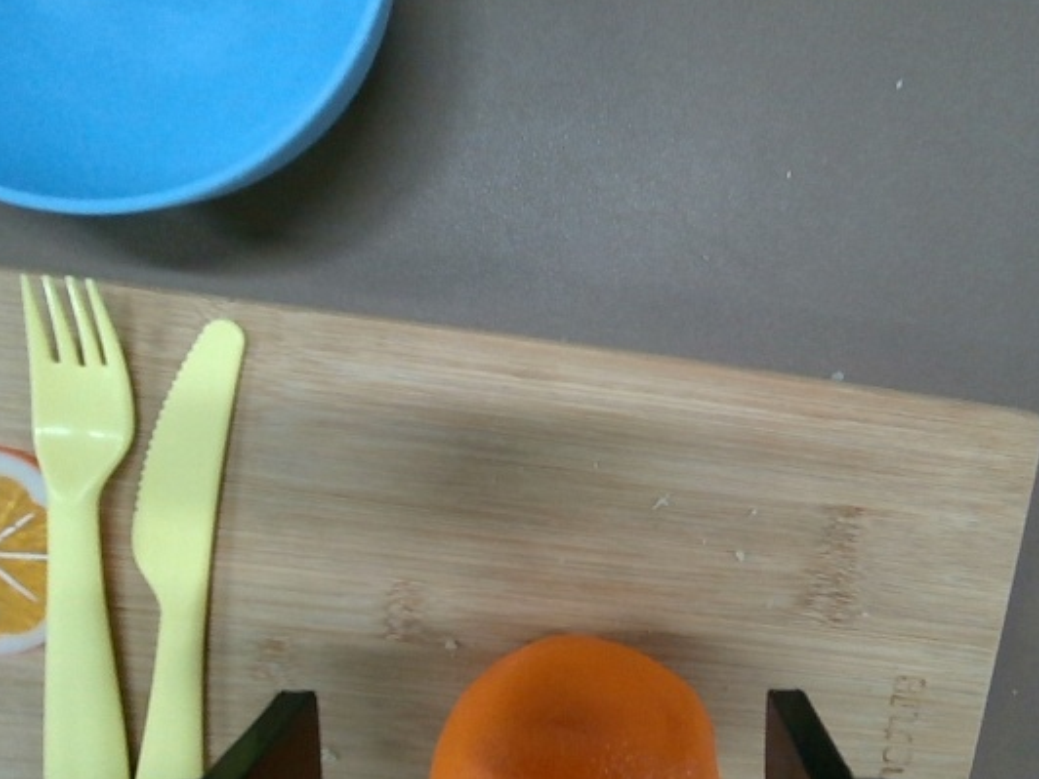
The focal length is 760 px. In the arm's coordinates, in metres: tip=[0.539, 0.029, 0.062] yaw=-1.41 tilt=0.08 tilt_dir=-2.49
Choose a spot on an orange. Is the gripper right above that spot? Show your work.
Orange: at (575, 772)
Going straight down, the gripper lands at: (547, 635)
Offset right in the image ≈ 0.006 m
Offset up in the image ≈ -0.019 m
Image right, in the arm's axes = (cos(yaw), sin(yaw)) = (cos(-1.41), sin(-1.41)) = (0.160, -0.987)
Image up, in the arm's axes = (-sin(yaw), cos(yaw)) = (0.987, 0.160)
Move = offset right × image right + offset up × image up = 0.006 × (0.160, -0.987) + (-0.019) × (0.987, 0.160) = (-0.018, -0.009) m
Target = tip + move = (0.539, 0.029) + (-0.018, -0.009) = (0.521, 0.020) m
Distance to move = √((-0.018)² + (-0.009)²) = 0.02012 m
Lined up (within 0.02 m)? 0.02012 ≥ 0.02, so no
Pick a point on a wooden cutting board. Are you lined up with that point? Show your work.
Wooden cutting board: at (444, 498)
Going straight down, the gripper lands at: (547, 635)
Offset right in the image ≈ -0.028 m
Offset up in the image ≈ 0.032 m
Image right, in the arm's axes = (cos(yaw), sin(yaw)) = (cos(-1.41), sin(-1.41)) = (0.160, -0.987)
Image up, in the arm's axes = (-sin(yaw), cos(yaw)) = (0.987, 0.160)
Move = offset right × image right + offset up × image up = -0.028 × (0.160, -0.987) + 0.032 × (0.987, 0.160) = (0.027, 0.033) m
Target = tip + move = (0.539, 0.029) + (0.027, 0.033) = (0.566, 0.062) m
Distance to move = √(0.027² + 0.033²) = 0.043 m
Lined up (within 0.02 m)? 0.043 ≥ 0.02, so no
